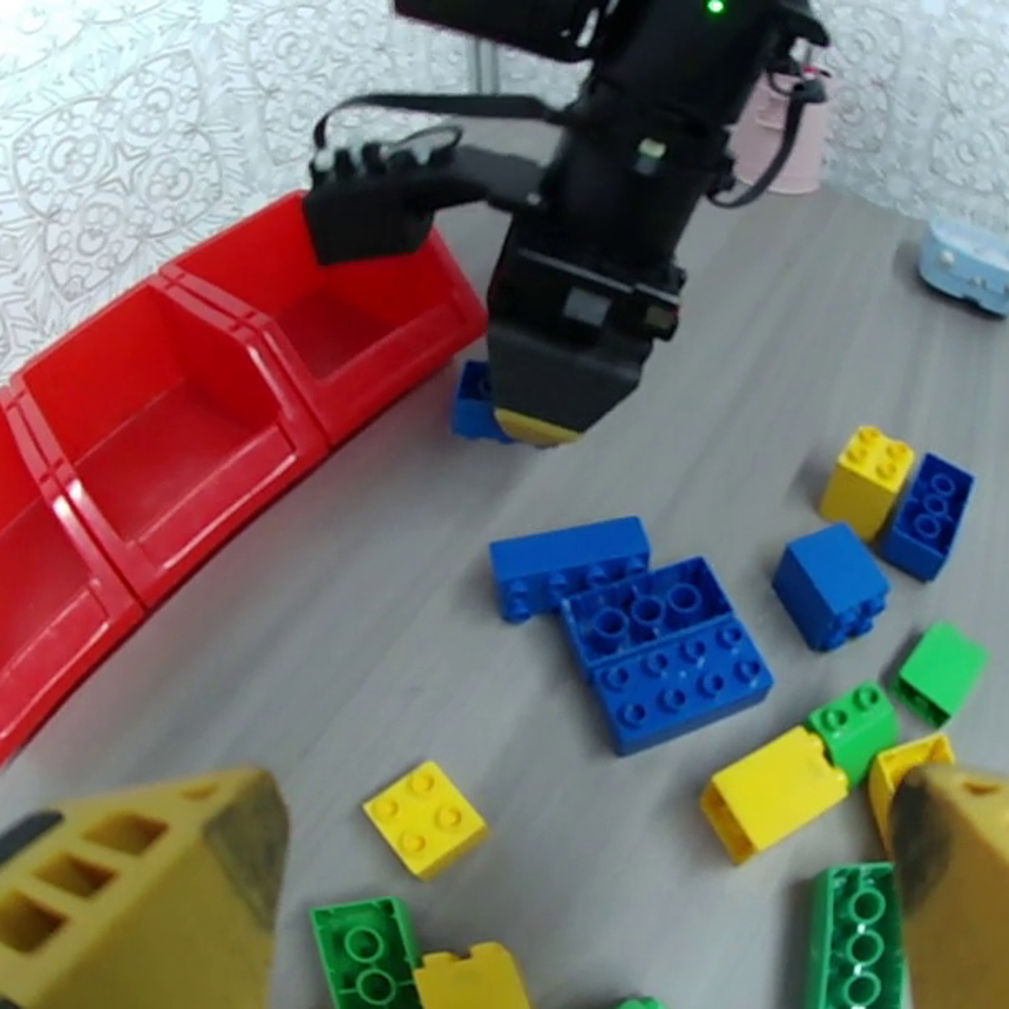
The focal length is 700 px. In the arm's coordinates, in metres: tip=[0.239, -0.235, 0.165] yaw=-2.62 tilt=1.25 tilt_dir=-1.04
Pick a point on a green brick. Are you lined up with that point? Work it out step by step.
Green brick: pixel (367, 943)
Going straight down, the gripper lands at: (582, 937)
Gap right in the image ≈ -0.072 m
Gap up in the image ≈ -0.009 m
Image right, in the arm's axes = (cos(yaw), sin(yaw)) = (cos(-2.62), sin(-2.62)) = (-0.867, -0.498)
Image up, in the arm's axes = (-sin(yaw), cos(yaw)) = (0.498, -0.867)
Move = gap right × image right + gap up × image up = -0.072 × (-0.867, -0.498) + (-0.009) × (0.498, -0.867) = (0.058, 0.044) m
Goal = tip + move = (0.239, -0.235) + (0.058, 0.044) = (0.297, -0.191) m
Length of the move = √(0.058² + 0.044²) = 0.073 m
Lined up (within 0.02 m)? 0.073 ≥ 0.02, so no
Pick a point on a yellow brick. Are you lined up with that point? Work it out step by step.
Yellow brick: pixel (419, 814)
Going straight down, the gripper lands at: (582, 937)
Gap right in the image ≈ -0.056 m
Gap up in the image ≈ 0.041 m
Image right, in the arm's axes = (cos(yaw), sin(yaw)) = (cos(-2.62), sin(-2.62)) = (-0.867, -0.498)
Image up, in the arm's axes = (-sin(yaw), cos(yaw)) = (0.498, -0.867)
Move = gap right × image right + gap up × image up = -0.056 × (-0.867, -0.498) + 0.041 × (0.498, -0.867) = (0.069, -0.008) m
Goal = tip + move = (0.239, -0.235) + (0.069, -0.008) = (0.308, -0.243) m
Length of the move = √(0.069² + (-0.008)²) = 0.069 m
Lined up (within 0.02 m)? 0.069 ≥ 0.02, so no
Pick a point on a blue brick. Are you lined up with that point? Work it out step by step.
Blue brick: pixel (538, 570)
Going straight down, the gripper lands at: (582, 937)
Gap right in the image ≈ -0.015 m
Gap up in the image ≈ 0.138 m
Image right, in the arm's axes = (cos(yaw), sin(yaw)) = (cos(-2.62), sin(-2.62)) = (-0.867, -0.498)
Image up, in the arm's axes = (-sin(yaw), cos(yaw)) = (0.498, -0.867)
Move = gap right × image right + gap up × image up = -0.015 × (-0.867, -0.498) + 0.138 × (0.498, -0.867) = (0.082, -0.112) m
Goal = tip + move = (0.239, -0.235) + (0.082, -0.112) = (0.321, -0.347) m
Length of the move = √(0.082² + (-0.112)²) = 0.139 m
Lined up (within 0.02 m)? 0.139 ≥ 0.02, so no
